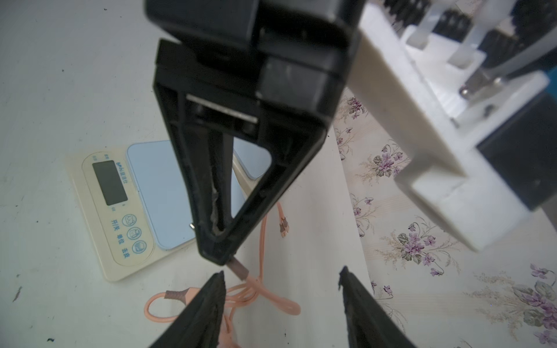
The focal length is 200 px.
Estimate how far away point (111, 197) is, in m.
0.209
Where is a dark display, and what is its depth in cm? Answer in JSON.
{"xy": [105, 169], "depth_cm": 21.4}
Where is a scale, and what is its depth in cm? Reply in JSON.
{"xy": [128, 181], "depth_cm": 22.4}
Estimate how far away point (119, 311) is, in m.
0.198
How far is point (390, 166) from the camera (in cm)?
54.8
